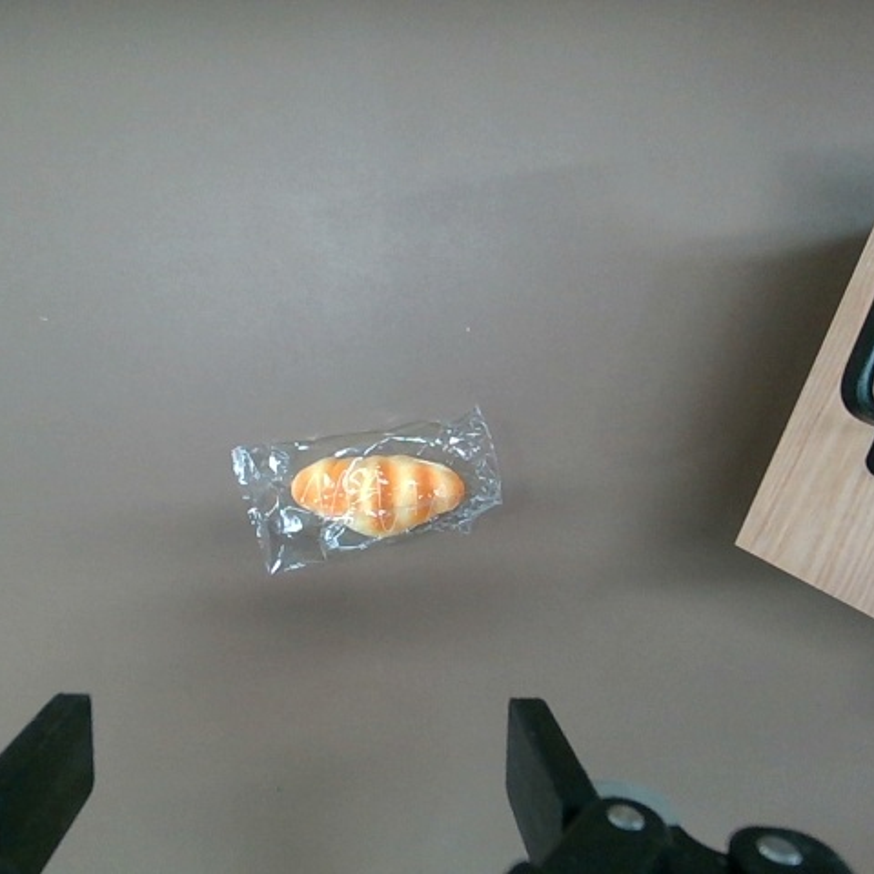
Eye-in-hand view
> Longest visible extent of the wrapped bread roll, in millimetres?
134
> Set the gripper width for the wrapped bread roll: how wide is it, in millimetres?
63
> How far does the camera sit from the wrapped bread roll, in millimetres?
535
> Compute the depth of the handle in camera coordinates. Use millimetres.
306
